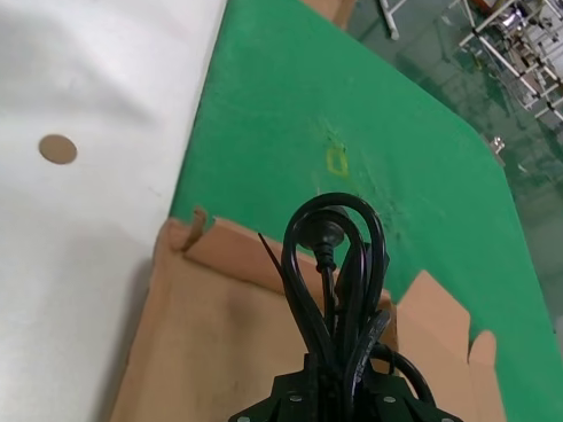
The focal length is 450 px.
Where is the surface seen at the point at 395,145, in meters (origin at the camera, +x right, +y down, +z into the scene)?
(0.163, -0.095, 0.636)

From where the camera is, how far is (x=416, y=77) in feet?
10.009

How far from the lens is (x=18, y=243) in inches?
11.49

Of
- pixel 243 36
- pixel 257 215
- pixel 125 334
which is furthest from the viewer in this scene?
pixel 243 36

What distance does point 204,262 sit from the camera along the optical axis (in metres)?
0.345

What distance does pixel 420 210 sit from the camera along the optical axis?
0.590 metres

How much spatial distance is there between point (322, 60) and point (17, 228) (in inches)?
18.24

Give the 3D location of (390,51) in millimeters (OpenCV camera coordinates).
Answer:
(745, -1094, 3020)

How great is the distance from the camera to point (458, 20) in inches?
169.11

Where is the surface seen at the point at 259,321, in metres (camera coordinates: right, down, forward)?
(-0.017, 0.087, 0.357)

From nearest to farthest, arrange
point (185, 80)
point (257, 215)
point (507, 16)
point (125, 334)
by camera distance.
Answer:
point (125, 334) → point (257, 215) → point (185, 80) → point (507, 16)

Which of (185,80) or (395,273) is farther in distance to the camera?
(395,273)

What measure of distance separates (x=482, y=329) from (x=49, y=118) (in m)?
0.511

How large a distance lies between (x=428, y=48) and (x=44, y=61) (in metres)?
3.539

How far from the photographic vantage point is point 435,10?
4.023 m

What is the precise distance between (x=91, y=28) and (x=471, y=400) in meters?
0.521

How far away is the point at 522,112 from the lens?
404.9cm

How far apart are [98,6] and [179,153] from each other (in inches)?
6.64

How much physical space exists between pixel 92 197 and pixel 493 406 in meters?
0.454

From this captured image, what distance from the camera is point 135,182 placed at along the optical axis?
0.363 meters

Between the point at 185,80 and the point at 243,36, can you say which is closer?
the point at 185,80

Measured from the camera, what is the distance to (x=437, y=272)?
1.780 feet

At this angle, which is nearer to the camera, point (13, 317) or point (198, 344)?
point (13, 317)
